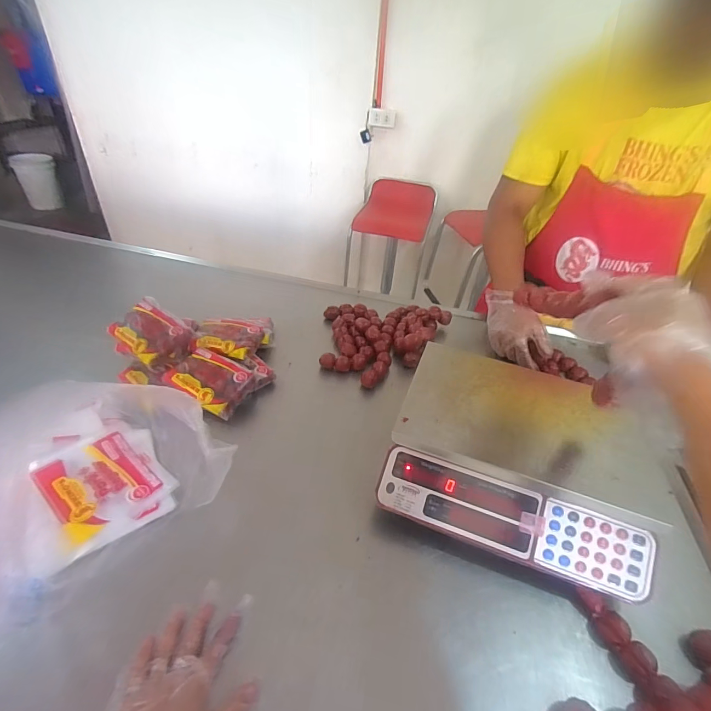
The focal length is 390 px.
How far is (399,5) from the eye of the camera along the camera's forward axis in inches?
63.71

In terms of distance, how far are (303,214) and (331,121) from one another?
547 mm

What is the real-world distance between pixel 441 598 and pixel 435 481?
0.14 m

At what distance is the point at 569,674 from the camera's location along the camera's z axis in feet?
1.44

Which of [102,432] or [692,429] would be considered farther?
[102,432]

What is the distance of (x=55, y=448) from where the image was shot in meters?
0.56

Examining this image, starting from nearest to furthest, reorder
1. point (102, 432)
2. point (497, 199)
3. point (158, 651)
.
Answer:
point (158, 651) < point (102, 432) < point (497, 199)

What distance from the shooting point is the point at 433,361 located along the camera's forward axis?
690mm

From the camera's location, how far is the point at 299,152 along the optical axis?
85.75 inches

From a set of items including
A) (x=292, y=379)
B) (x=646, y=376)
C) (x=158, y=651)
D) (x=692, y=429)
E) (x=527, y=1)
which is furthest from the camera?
(x=527, y=1)

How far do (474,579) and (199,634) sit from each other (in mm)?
340

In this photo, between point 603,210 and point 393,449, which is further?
point 603,210

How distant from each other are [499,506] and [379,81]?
1.96m

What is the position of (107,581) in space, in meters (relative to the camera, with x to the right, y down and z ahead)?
(-0.291, 0.265, 0.455)

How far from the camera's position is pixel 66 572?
452mm

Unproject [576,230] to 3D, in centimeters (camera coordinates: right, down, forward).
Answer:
(50.9, -28.8, 89.2)

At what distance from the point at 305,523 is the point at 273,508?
5.5 cm

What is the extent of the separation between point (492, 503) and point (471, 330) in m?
0.59

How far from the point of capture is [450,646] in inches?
17.61

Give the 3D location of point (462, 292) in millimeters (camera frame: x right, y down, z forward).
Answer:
(497, -292, 1805)

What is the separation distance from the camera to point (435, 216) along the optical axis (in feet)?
6.81

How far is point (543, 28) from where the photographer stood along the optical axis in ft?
4.68

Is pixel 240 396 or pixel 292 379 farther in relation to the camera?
pixel 292 379
